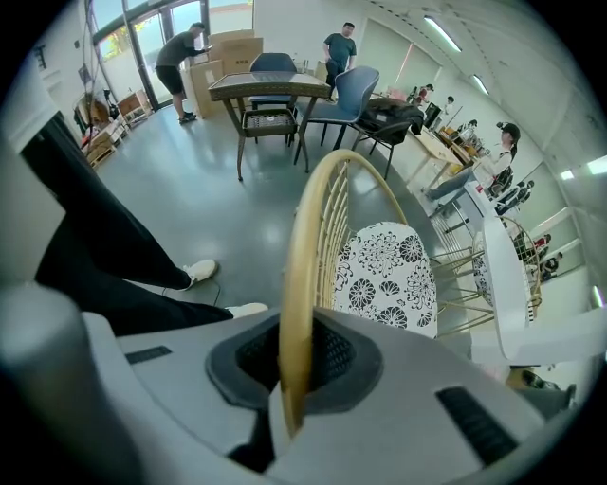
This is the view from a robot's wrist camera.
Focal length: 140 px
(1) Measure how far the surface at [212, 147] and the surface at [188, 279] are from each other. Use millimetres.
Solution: 1331 mm.
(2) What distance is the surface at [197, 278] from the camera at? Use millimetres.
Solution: 680 mm.
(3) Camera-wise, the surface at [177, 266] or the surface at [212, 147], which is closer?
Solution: The surface at [177, 266].
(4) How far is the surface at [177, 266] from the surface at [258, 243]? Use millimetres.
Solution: 556 mm.
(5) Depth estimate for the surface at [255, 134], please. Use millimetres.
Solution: 806 mm.
